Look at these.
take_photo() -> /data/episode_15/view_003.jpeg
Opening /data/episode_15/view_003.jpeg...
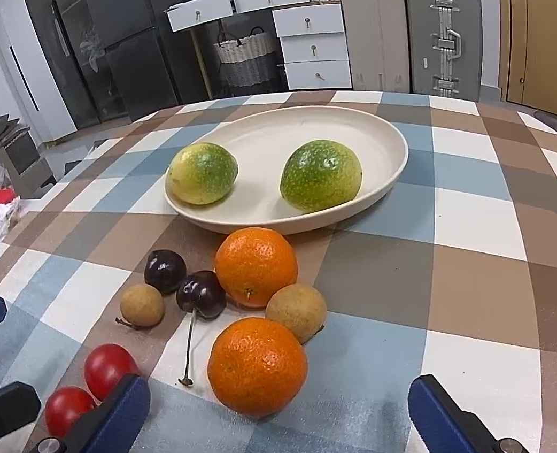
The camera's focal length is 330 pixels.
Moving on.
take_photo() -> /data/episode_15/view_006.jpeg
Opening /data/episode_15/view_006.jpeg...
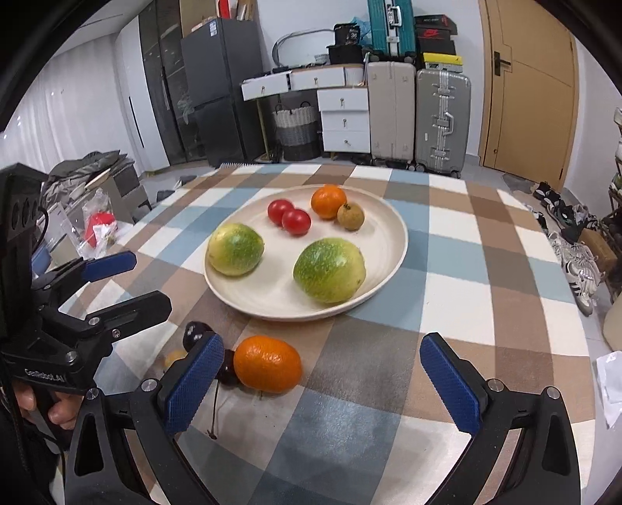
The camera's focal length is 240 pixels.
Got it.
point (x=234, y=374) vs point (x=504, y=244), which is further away Point (x=504, y=244).
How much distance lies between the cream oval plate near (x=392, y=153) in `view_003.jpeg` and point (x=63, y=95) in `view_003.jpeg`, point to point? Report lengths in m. Approx. 3.189 metres.
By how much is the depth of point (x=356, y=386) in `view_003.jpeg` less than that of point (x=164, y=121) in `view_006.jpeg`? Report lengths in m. 1.790 metres.
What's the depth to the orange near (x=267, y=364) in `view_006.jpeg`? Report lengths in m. Approx. 0.127 metres.
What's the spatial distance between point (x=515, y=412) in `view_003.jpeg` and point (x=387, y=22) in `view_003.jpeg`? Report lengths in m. Approx. 1.982 metres.
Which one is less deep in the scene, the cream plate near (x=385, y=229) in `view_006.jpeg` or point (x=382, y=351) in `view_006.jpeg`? Point (x=382, y=351) in `view_006.jpeg`.
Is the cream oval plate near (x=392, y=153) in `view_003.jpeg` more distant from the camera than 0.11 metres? Yes.
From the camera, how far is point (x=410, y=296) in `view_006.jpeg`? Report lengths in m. Approx. 0.194 metres.
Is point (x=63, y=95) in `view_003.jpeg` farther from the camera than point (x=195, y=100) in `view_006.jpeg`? Yes.
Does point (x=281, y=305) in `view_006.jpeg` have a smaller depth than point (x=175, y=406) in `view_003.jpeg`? No.
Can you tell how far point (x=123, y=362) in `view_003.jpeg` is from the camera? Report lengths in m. Approx. 0.126 metres.
